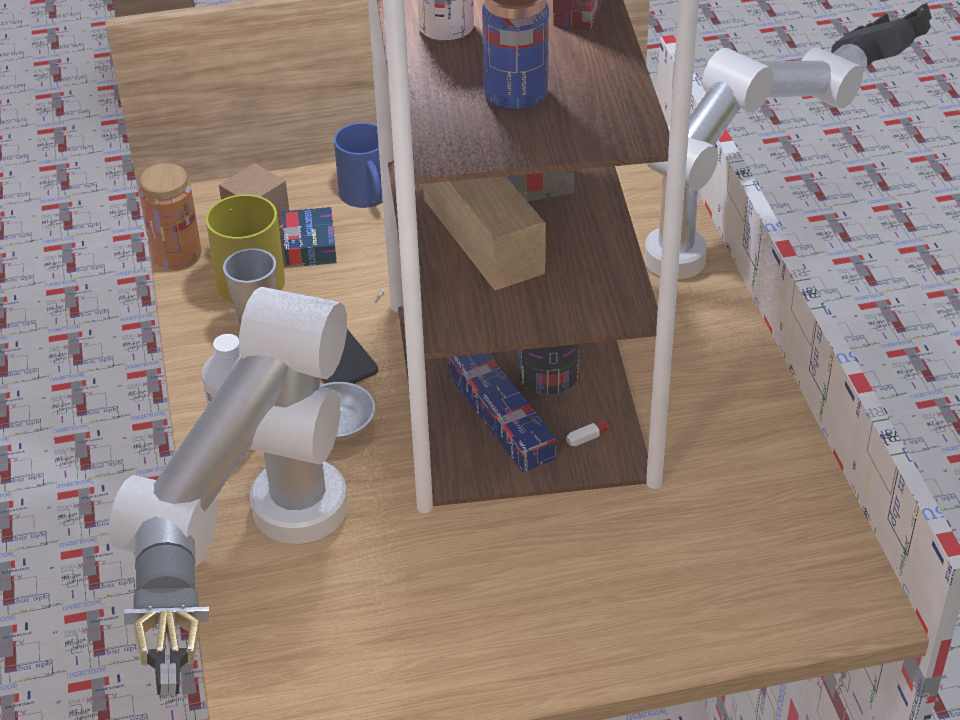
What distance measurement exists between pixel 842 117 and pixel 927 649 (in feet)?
8.03

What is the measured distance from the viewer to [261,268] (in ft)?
7.29

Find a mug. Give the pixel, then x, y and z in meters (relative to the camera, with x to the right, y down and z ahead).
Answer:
(358, 165), at (-0.167, -0.268, 2.373)

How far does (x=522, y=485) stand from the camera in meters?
2.02

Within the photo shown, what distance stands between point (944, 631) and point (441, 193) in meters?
0.73

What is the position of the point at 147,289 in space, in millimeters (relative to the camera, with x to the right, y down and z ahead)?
(-713, -151, 3698)

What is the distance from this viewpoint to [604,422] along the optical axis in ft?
6.80

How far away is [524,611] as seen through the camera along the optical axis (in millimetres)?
1892

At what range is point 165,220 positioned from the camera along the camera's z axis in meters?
2.27

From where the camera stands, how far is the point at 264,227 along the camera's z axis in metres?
2.29

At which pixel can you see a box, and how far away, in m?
[503, 410], 2.059 m

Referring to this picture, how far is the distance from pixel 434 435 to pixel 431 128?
469 millimetres

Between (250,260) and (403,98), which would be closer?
(403,98)

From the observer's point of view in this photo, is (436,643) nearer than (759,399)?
Yes

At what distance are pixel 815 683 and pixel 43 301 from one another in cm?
203.9

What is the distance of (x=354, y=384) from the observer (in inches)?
83.50

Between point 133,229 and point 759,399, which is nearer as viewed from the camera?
point 759,399

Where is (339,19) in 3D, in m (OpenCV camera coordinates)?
(-0.203, -0.493, 2.499)

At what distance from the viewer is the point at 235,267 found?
7.254ft
